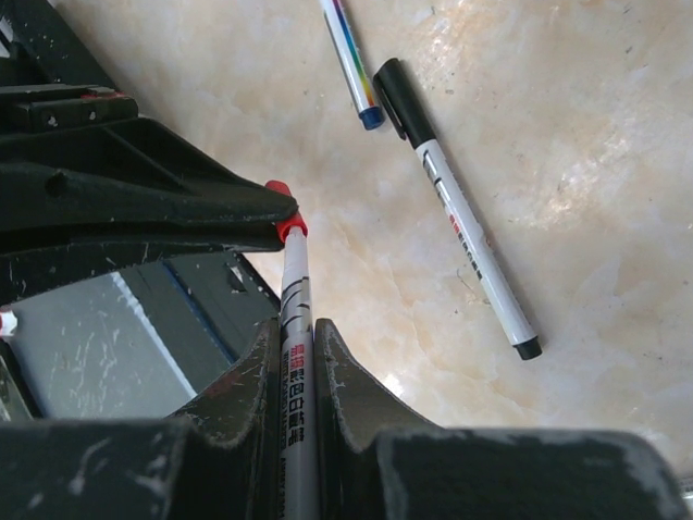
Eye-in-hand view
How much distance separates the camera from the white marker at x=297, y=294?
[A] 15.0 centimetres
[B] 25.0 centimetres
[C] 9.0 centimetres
[A]
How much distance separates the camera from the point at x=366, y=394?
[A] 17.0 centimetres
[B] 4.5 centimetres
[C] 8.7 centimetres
[C]
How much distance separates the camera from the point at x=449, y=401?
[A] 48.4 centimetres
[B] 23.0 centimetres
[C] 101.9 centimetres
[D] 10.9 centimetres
[B]
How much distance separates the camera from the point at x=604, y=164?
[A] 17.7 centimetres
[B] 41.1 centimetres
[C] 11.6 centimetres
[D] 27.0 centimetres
[A]
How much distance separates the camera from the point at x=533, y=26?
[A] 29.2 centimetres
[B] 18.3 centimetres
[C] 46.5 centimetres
[B]
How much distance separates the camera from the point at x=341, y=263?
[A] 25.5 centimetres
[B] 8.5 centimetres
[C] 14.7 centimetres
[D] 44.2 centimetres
[A]
